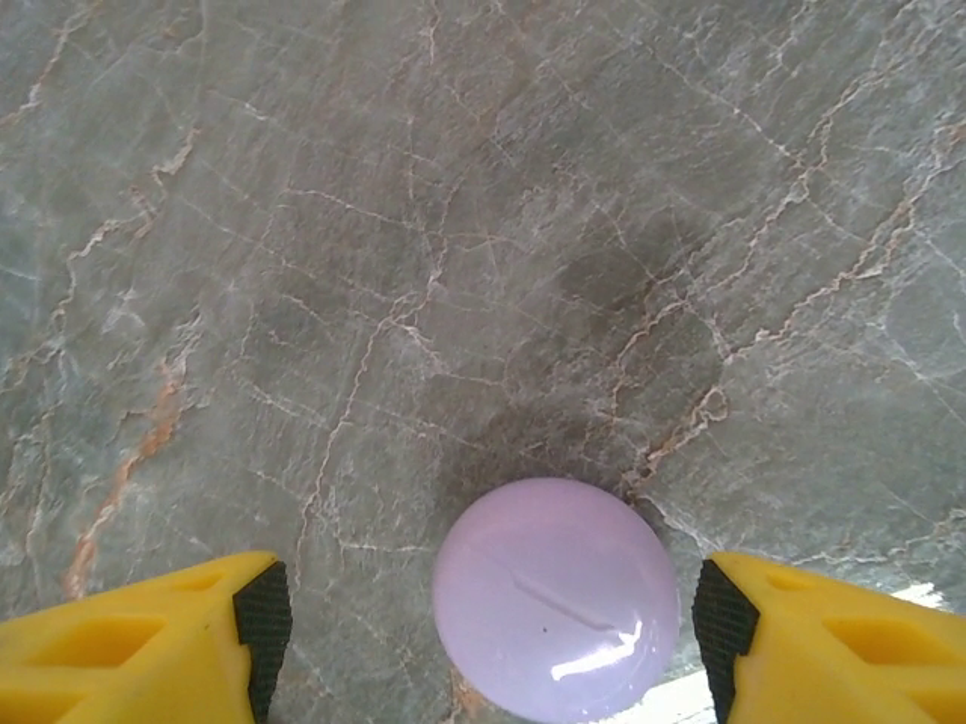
<question>What's the offset between my fingertips and the lilac disc, per axis of my own frame? A rough figure will do. Write numbers in words.</question>
<answer>Right by twelve millimetres, down by fourteen millimetres, forward by eleven millimetres.</answer>
